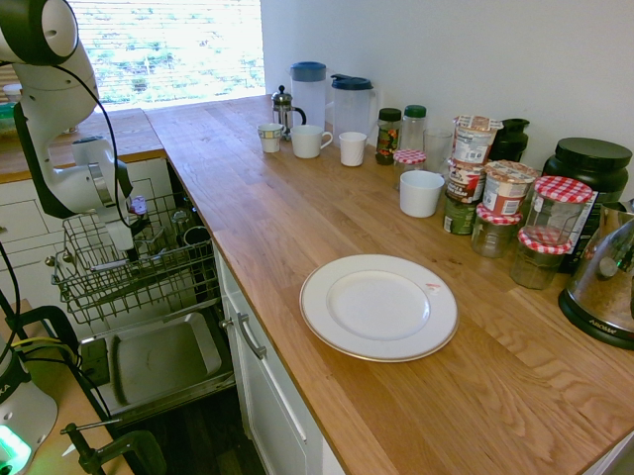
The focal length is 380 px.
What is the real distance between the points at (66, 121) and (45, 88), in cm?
6.6
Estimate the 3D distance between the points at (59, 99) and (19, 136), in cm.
11.7
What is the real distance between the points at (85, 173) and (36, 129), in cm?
14.4
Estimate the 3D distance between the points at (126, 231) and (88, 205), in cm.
11.7
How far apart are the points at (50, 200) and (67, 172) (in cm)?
6.7
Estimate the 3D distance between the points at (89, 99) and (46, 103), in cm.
6.8
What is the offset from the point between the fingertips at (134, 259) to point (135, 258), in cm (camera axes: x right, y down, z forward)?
0.8, -0.3, -1.0
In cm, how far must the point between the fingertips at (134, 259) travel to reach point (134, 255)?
2.3
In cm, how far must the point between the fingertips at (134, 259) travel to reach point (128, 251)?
4.2
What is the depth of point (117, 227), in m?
0.898
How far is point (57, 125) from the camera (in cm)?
66.6
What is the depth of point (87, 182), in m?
0.791
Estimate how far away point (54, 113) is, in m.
0.645
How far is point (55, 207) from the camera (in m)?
0.780
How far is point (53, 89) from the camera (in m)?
0.615
